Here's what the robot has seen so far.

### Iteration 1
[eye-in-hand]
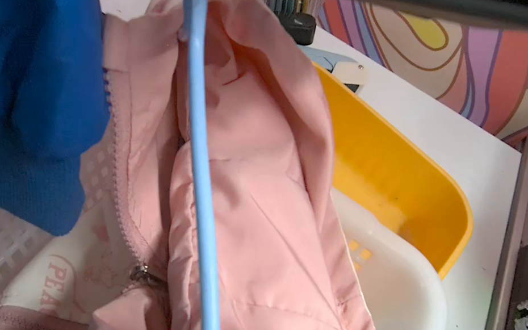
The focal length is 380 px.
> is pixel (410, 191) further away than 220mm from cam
yes
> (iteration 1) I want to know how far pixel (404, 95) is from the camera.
568mm from the camera.
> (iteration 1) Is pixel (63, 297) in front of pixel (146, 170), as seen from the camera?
no

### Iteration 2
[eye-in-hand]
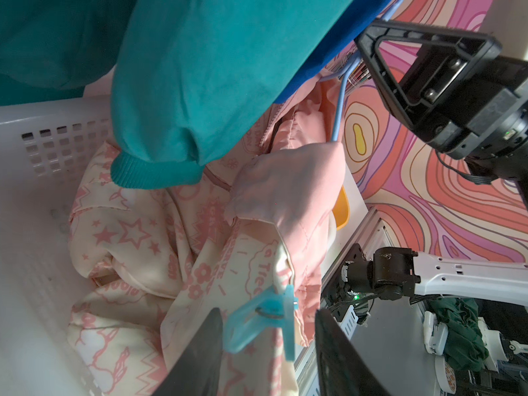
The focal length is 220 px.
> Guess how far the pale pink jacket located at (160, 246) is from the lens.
Somewhere near 193mm.
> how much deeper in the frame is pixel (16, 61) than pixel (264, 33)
The gap is 40mm.
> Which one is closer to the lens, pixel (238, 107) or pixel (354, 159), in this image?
Pixel (238, 107) is closer.
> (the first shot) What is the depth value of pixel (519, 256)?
The depth is 452mm.
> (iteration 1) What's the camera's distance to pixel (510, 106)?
Maybe 608mm.
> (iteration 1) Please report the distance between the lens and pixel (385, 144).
Pixel (385, 144) sits about 418mm away.
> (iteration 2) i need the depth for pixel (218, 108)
Approximately 91mm.
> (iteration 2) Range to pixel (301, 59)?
I'd say 91mm.
